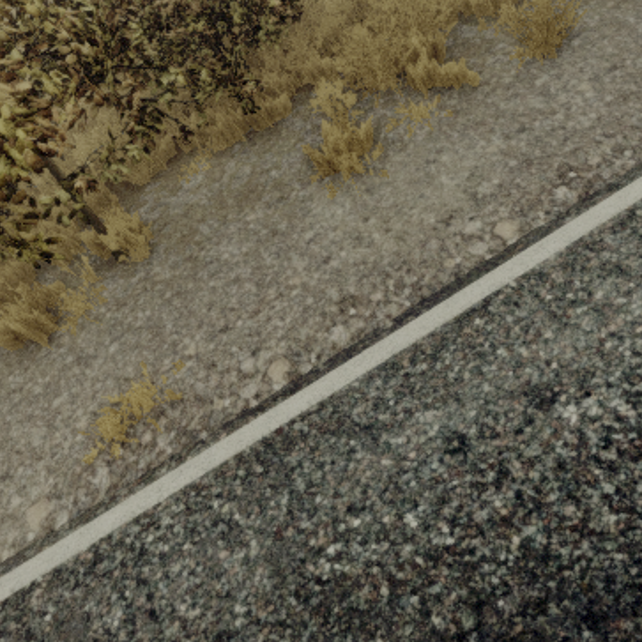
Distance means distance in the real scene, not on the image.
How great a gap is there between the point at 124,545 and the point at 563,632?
257 centimetres

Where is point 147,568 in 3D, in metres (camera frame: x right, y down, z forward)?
(-1.01, 1.45, 3.56)

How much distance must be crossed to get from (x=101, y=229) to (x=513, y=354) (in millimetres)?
3721

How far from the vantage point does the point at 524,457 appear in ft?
9.94

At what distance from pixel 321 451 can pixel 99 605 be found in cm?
155

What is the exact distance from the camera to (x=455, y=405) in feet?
11.0

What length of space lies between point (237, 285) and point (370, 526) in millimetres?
2410

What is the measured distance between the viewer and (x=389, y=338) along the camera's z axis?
12.5ft

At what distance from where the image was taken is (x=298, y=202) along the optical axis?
16.9 feet

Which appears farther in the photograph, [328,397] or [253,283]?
[253,283]

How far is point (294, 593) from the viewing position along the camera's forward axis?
10.3 ft

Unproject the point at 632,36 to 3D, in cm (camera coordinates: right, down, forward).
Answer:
(281, -257, 474)

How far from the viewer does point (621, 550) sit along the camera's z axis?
103 inches

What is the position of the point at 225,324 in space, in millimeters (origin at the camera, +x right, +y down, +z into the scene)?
(-758, 11, 4657)

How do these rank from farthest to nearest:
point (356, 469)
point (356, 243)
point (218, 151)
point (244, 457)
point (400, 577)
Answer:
point (218, 151)
point (356, 243)
point (244, 457)
point (356, 469)
point (400, 577)

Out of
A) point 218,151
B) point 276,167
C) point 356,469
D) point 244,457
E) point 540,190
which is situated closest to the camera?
point 356,469

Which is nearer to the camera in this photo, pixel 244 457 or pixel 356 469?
pixel 356 469

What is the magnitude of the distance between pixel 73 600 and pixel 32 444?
1.50 meters

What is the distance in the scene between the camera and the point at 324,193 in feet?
16.7

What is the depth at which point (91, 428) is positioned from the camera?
458 centimetres

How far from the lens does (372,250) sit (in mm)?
4509

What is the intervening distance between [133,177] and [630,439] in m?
5.33

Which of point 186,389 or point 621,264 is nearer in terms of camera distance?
point 621,264
